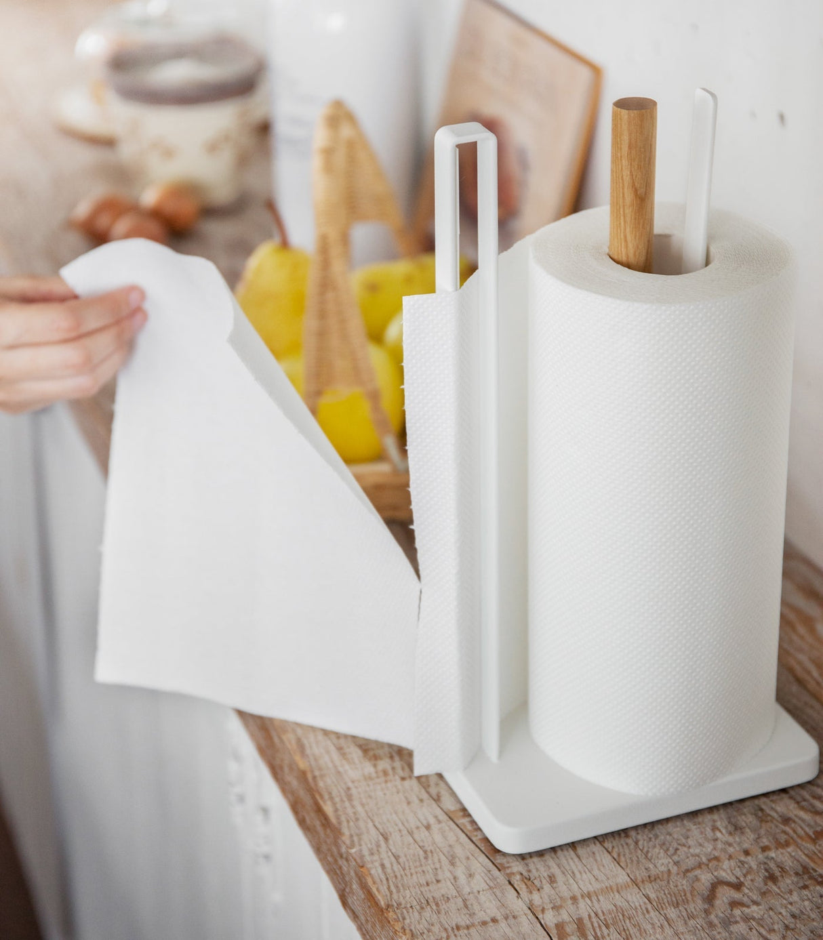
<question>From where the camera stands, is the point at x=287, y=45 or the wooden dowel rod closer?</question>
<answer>The wooden dowel rod</answer>
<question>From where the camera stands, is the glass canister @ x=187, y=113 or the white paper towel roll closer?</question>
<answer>The white paper towel roll</answer>
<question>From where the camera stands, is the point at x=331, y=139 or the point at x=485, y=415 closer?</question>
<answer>The point at x=485, y=415</answer>
